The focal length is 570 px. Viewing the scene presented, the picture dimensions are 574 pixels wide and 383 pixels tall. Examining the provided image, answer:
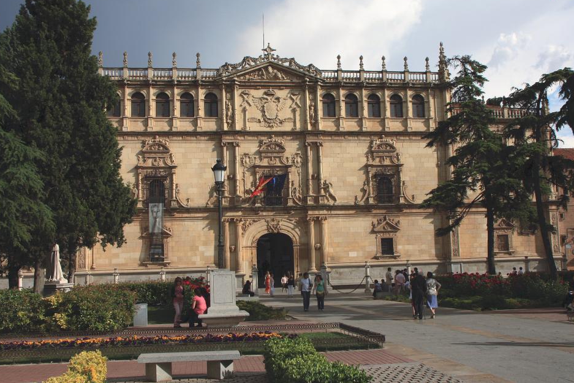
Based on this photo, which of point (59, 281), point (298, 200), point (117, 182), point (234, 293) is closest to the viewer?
point (234, 293)

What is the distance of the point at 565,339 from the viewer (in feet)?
45.3

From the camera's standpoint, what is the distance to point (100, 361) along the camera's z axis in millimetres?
9193

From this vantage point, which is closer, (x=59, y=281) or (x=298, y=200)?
(x=59, y=281)

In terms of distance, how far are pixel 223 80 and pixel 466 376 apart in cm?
3535

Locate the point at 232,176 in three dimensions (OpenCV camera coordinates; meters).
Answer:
(-4.00, -1.08, 41.84)

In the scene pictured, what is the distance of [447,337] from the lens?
14824 mm

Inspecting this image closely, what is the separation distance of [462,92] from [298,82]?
14.6 metres

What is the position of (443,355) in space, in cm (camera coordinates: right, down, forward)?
(334, 348, 1207)

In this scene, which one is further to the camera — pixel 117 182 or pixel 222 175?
pixel 117 182

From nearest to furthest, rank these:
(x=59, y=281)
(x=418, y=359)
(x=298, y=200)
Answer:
(x=418, y=359)
(x=59, y=281)
(x=298, y=200)

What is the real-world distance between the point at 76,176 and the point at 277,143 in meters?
19.8

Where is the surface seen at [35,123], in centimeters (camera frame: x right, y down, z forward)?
(-1017, -275, 2315)

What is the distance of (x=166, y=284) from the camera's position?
2571cm

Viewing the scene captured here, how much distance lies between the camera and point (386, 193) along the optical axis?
4328cm

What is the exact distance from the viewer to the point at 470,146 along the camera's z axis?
29.7 metres

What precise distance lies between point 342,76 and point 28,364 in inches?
1390

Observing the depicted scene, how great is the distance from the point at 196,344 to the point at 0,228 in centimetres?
1031

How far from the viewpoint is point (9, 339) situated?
1567 centimetres

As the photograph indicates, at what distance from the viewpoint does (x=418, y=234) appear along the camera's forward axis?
43.1 metres

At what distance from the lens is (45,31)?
2449 centimetres

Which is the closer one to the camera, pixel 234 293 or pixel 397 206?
pixel 234 293

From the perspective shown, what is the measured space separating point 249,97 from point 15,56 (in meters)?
20.4
